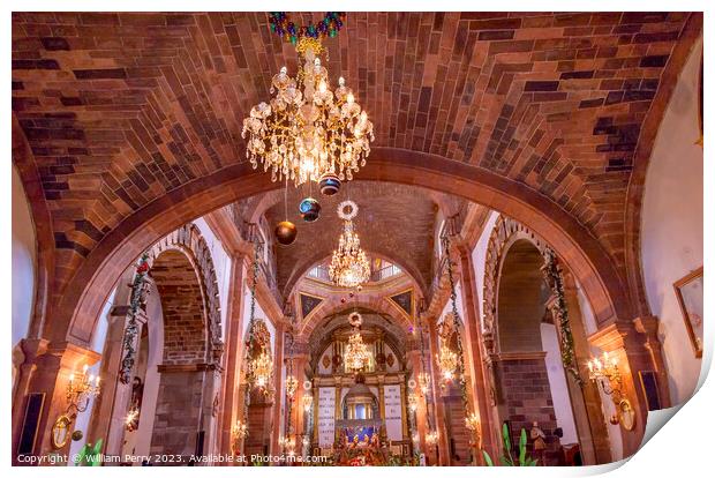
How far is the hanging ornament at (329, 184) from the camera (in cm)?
512.9
